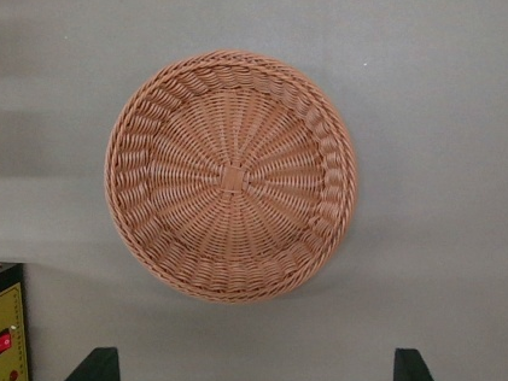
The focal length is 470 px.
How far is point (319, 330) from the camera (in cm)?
62.8
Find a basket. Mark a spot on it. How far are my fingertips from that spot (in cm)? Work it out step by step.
Where the fingertips would meet: pixel (260, 356), depth ≈ 16.3 cm
Basket: pixel (229, 177), depth ≈ 58.5 cm
Ahead = object depth − fingertip depth = 58.5 − 16.3 = 42.2 cm
Right of the fingertips ≈ -7.0 cm
Down from the fingertips ≈ -8.8 cm
Distance = √(ahead² + right² + down²) = √(42.2² + (-7.0)² + (-8.8)²) = 43.7 cm
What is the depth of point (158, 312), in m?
0.63
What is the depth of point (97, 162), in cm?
59.7
